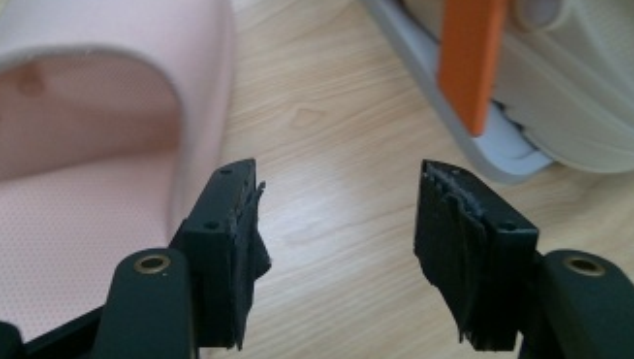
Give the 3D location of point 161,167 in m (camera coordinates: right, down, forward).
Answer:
(-0.074, -0.006, 0.197)

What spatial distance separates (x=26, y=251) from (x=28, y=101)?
0.07 metres

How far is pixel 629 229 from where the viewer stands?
250 millimetres

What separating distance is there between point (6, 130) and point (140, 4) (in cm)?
8.7

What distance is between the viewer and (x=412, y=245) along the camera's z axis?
213 mm

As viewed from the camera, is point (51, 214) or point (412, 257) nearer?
point (51, 214)

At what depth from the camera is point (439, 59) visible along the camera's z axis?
234 millimetres

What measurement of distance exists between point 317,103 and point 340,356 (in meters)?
0.13

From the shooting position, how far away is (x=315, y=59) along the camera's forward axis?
9.65 inches

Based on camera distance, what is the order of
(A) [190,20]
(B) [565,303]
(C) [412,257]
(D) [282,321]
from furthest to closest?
(C) [412,257]
(D) [282,321]
(A) [190,20]
(B) [565,303]

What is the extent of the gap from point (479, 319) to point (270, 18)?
21.6cm

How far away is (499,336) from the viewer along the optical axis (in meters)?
0.08

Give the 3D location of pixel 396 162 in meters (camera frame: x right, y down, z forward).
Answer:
(0.043, -0.009, 0.230)

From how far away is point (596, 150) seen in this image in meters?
0.22

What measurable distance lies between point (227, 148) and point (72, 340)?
152 mm

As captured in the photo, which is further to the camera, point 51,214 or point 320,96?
point 320,96

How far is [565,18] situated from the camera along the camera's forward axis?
0.662 ft

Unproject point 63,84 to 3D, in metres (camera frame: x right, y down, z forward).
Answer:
(-0.116, -0.044, 0.187)

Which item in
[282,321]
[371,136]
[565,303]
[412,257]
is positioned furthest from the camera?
[371,136]

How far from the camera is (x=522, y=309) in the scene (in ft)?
0.26

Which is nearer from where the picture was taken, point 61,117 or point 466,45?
point 61,117

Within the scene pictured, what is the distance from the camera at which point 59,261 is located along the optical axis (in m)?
0.17

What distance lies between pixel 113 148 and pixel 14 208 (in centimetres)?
4.8
